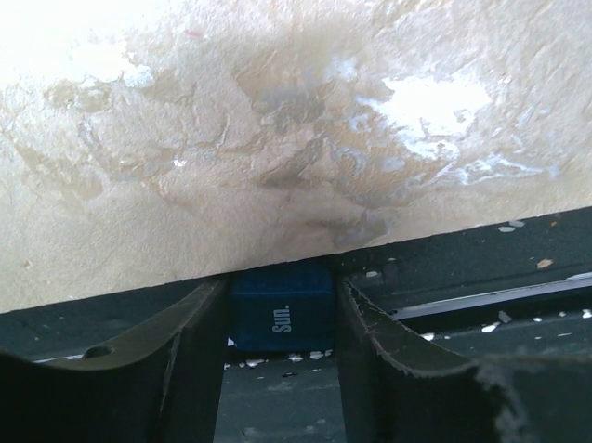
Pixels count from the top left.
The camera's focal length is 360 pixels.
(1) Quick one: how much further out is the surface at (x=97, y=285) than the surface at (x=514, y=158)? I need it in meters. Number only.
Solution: 0.029
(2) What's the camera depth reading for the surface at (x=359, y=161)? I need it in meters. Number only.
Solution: 0.108
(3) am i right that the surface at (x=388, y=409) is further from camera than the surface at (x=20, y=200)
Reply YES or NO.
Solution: NO
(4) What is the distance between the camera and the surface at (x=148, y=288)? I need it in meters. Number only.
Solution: 0.139
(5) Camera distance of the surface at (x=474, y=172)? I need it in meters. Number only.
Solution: 0.108
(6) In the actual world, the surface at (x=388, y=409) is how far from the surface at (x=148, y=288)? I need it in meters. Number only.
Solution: 0.107
